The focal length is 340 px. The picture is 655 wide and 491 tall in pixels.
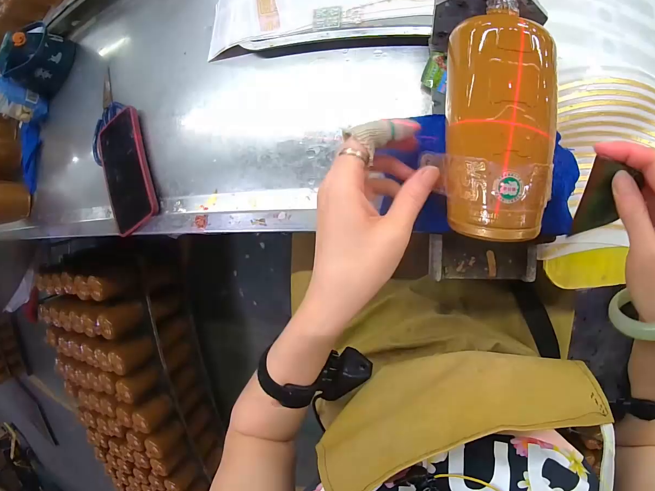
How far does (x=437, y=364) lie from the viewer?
0.827 feet

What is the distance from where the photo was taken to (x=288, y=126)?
13.72 inches

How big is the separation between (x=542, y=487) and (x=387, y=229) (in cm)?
20.9

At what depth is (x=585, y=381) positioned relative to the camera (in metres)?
0.165

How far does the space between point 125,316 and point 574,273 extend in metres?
1.090

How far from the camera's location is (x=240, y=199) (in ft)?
1.208

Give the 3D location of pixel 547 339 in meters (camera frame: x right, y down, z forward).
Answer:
(0.273, 0.123, 0.347)

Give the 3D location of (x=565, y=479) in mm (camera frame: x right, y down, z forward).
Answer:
(149, 163, 141)

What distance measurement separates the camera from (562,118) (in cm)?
25.5

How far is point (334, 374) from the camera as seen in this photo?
30.3cm

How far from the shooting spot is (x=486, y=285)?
1.347 ft

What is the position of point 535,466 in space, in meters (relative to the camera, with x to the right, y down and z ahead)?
(0.131, 0.154, 0.158)

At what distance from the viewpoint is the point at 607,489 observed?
104 millimetres

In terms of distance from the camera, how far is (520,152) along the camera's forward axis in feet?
0.604
